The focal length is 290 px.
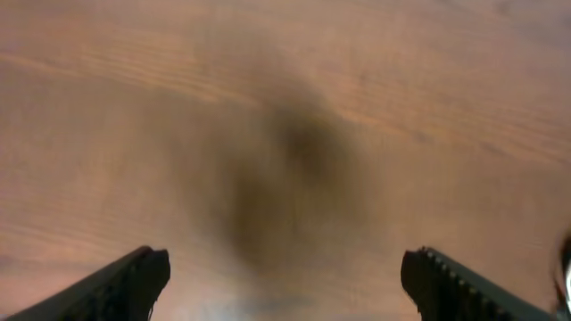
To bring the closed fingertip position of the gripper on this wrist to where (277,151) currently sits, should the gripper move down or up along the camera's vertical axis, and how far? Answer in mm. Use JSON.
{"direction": "up", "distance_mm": 44}

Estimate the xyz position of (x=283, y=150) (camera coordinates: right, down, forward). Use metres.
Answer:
(-0.005, -0.011, 0.306)

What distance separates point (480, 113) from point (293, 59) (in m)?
0.233

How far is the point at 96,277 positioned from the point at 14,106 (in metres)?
0.338

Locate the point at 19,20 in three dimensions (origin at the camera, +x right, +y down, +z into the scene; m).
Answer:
(-0.311, -0.164, 0.333)

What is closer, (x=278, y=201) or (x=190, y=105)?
(x=278, y=201)

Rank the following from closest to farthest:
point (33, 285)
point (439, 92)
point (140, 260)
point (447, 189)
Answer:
1. point (140, 260)
2. point (33, 285)
3. point (447, 189)
4. point (439, 92)

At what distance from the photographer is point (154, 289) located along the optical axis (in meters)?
0.094

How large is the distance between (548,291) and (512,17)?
14.22 inches

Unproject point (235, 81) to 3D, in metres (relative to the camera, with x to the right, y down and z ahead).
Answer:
(-0.060, -0.091, 0.330)

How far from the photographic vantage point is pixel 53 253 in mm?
253

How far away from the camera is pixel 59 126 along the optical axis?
294mm

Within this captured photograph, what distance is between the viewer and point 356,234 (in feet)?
0.925

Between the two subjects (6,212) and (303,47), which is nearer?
(6,212)

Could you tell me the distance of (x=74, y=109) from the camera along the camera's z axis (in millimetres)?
301

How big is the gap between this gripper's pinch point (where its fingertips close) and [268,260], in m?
0.182

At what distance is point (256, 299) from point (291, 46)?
0.924ft

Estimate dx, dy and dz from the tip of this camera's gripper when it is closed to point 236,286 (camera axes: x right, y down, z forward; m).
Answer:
(-0.044, 0.078, 0.162)

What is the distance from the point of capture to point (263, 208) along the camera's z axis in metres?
0.283

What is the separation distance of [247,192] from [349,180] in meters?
0.105

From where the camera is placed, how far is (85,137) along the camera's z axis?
29.2cm

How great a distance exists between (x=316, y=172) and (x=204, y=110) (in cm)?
13.8

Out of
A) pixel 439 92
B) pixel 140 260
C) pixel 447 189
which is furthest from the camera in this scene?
pixel 439 92

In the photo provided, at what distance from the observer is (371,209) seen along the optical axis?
29.2cm

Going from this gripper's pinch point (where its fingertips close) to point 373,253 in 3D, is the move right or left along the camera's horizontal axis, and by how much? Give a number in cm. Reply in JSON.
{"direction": "right", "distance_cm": 8.3}

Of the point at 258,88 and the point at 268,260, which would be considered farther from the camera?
the point at 258,88

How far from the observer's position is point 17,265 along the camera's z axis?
0.813 feet
